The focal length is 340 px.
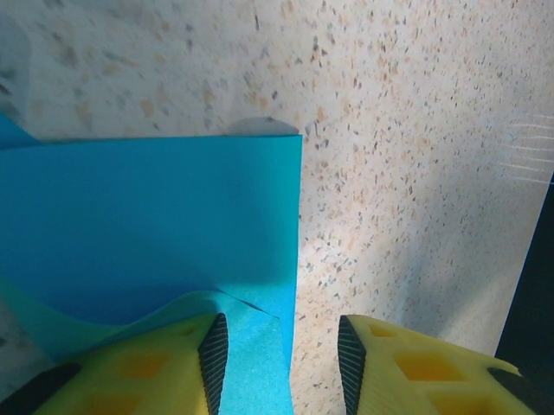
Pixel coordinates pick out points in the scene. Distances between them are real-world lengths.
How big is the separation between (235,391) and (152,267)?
5.9cm

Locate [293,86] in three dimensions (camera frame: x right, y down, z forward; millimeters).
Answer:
(5, -33, 93)

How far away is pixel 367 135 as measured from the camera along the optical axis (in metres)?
0.12

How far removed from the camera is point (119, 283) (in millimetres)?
70

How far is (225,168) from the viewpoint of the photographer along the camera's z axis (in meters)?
0.08

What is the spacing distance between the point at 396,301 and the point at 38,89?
0.604ft

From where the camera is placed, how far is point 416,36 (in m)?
0.13

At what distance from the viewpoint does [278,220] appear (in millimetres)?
99

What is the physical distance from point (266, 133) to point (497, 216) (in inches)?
12.03

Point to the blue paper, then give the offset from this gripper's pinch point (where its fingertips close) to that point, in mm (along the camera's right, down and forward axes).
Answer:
(147,225), offset (-29, -30, -22)

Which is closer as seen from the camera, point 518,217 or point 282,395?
point 282,395

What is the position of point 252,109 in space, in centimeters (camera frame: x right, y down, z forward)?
(-0.6, -2.5, 8.5)

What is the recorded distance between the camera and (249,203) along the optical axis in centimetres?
8.9

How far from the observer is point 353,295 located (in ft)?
0.49

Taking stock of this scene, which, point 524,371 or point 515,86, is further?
point 524,371

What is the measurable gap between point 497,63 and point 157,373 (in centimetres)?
24.5

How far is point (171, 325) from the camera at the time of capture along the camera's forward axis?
8.0 cm

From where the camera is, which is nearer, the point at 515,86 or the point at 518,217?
the point at 515,86
